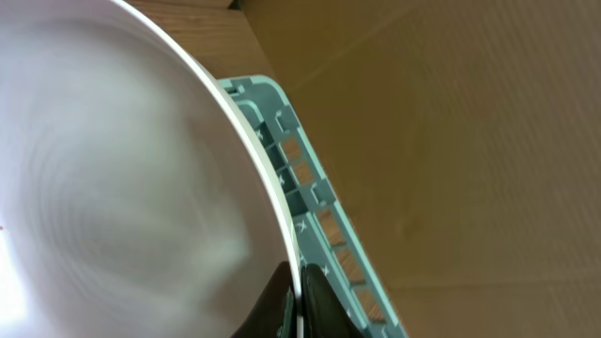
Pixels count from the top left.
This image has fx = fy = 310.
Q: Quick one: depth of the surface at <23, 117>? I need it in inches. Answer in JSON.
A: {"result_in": 4.8}
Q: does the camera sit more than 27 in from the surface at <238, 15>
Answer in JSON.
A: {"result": false}
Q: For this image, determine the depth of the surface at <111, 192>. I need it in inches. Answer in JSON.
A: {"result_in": 5.1}
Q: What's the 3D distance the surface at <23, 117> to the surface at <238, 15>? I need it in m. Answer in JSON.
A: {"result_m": 0.435}
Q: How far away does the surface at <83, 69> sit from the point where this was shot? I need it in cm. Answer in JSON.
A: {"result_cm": 11.3}
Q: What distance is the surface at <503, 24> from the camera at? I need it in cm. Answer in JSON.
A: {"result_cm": 33.1}
